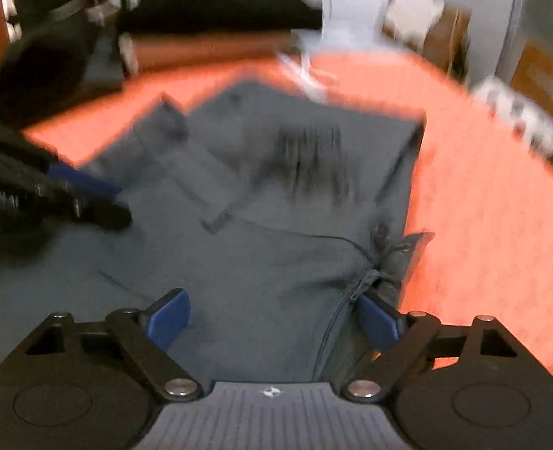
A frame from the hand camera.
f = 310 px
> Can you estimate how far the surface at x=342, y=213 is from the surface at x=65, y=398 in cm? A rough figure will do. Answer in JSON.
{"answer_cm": 17}
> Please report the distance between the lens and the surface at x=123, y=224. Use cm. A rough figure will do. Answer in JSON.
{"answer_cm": 18}
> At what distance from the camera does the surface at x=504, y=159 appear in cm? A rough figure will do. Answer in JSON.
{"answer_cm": 30}
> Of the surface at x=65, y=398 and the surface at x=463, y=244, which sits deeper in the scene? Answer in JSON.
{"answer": "surface at x=463, y=244"}
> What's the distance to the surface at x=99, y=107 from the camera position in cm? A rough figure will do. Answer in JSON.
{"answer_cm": 36}
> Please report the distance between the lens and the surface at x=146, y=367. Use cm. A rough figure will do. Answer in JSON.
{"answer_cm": 6}
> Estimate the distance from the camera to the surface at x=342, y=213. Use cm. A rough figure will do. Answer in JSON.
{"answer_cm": 19}
